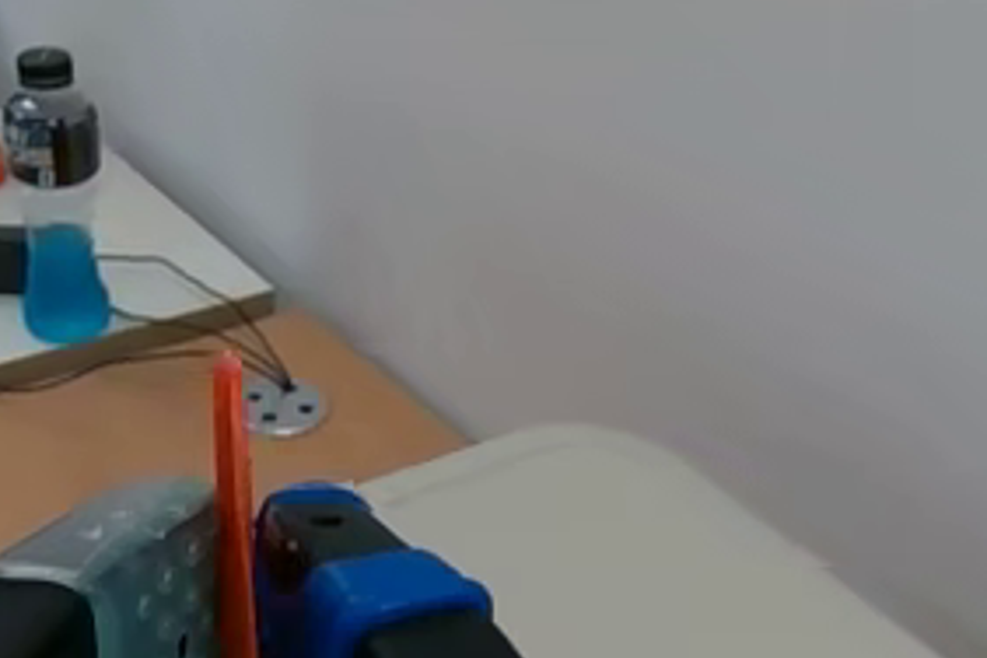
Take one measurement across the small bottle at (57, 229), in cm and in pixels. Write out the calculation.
Real size ≈ 22.0 cm
Edge pixels: (47, 49), (64, 339)
Apparent size = √((64 − 47)² + (339 − 49)²) = 290 px
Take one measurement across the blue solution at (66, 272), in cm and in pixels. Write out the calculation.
Real size ≈ 8.9 cm
Edge pixels: (66, 225), (66, 341)
Apparent size = 341 − 225 = 116 px
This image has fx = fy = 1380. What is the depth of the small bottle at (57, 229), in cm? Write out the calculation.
Distance = focal length × real size ÷ apparent size = 1380 × 22.0 ÷ 290 = 104.7 cm
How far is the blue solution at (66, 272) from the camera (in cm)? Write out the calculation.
Distance = focal length × real size ÷ apparent size = 1380 × 8.9 ÷ 116 = 105.9 cm
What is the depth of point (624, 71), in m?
0.780
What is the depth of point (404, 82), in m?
0.949
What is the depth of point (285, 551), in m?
0.118
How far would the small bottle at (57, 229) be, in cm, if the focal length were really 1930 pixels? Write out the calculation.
Distance = focal length × real size ÷ apparent size = 1930 × 22.0 ÷ 290 = 146.4 cm
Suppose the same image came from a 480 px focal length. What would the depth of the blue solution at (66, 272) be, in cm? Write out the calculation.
Distance = focal length × real size ÷ apparent size = 480 × 8.9 ÷ 116 = 36.8 cm
